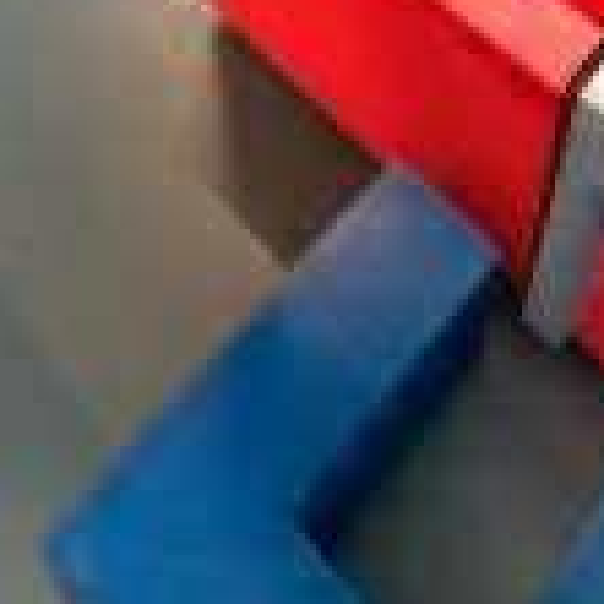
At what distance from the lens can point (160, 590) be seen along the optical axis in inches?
6.00

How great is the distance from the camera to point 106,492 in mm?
161

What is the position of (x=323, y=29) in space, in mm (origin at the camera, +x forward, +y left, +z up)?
(224, -6, 54)

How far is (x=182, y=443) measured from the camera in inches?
6.52

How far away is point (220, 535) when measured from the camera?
0.514ft

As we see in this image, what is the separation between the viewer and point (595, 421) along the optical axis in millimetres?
199

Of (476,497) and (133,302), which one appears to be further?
(133,302)

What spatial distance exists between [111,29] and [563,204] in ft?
0.587

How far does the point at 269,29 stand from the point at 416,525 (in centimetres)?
11.6

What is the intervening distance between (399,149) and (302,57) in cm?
3.7

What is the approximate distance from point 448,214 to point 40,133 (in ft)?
0.407

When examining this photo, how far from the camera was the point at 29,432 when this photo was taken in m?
0.202

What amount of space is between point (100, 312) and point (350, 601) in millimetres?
97

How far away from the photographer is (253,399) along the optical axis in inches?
6.67

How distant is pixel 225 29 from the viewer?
263 millimetres

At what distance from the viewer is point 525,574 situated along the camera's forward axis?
0.183 m

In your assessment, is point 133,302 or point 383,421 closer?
point 383,421

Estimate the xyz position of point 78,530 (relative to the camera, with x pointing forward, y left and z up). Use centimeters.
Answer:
(15.8, 4.1, -3.2)

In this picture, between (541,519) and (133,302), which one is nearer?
(541,519)

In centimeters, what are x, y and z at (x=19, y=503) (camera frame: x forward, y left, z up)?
(19.4, 6.4, -3.4)
